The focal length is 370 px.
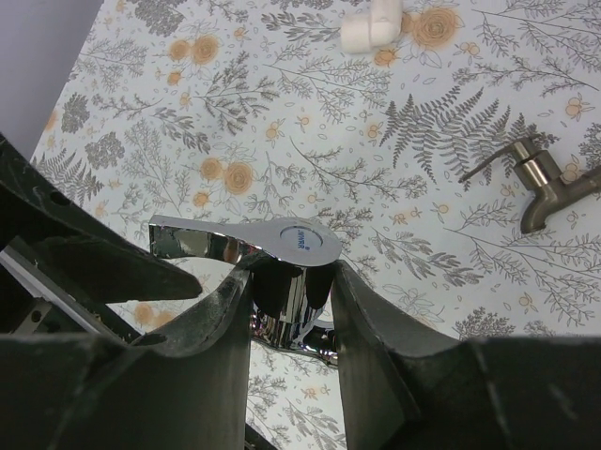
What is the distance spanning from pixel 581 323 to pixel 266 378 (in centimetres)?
30.2

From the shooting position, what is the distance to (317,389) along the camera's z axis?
37.9 cm

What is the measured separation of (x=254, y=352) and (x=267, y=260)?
31.2cm

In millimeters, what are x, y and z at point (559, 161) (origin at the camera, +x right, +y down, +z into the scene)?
(233, -58, 325)

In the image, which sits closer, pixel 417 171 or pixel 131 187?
pixel 417 171

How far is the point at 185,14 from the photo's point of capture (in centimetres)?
49.0

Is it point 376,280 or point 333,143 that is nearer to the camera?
point 376,280

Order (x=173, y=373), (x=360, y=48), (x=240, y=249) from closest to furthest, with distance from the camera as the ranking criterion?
(x=173, y=373)
(x=240, y=249)
(x=360, y=48)

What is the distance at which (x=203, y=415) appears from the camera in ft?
0.216

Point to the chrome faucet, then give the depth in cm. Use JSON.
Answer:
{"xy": [299, 243], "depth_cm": 13.0}

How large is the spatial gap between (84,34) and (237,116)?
0.361m

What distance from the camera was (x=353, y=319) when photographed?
95mm

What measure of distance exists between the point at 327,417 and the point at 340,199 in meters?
0.225

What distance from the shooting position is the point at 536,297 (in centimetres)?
32.1

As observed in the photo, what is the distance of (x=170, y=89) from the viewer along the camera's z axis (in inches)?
19.09

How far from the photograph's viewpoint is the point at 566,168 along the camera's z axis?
0.323m

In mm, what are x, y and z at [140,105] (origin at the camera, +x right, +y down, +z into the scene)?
(-217, -166, 500)

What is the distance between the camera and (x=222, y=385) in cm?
8.0
